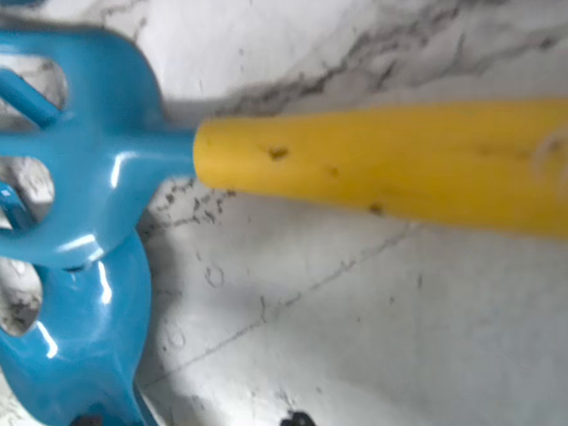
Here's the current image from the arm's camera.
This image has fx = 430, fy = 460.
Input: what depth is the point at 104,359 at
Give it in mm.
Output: I'd say 119 millimeters.
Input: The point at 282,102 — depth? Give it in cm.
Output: I'd say 11.6 centimeters.
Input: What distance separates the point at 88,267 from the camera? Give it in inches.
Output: About 4.5 inches from the camera.
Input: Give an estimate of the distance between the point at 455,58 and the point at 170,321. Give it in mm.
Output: Roughly 98 millimeters in a straight line.
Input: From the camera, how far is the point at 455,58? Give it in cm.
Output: 10.8 centimeters.
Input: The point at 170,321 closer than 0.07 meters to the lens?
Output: no
